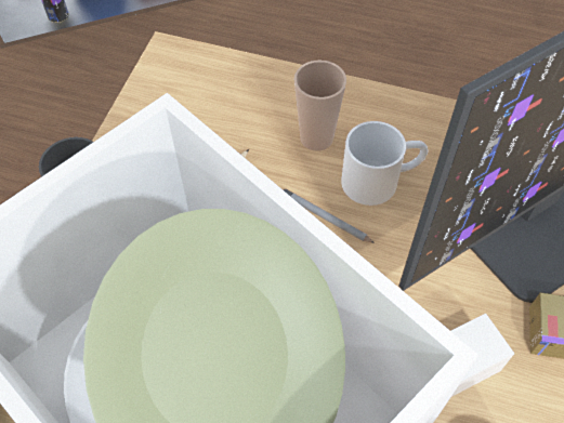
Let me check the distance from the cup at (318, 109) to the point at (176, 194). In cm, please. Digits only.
20.8
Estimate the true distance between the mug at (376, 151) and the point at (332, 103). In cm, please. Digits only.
10.1
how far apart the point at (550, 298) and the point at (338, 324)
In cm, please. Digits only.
29.7
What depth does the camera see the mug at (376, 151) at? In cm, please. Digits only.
91.2
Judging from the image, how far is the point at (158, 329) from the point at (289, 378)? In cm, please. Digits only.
13.2
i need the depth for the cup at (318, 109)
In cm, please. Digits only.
86.1
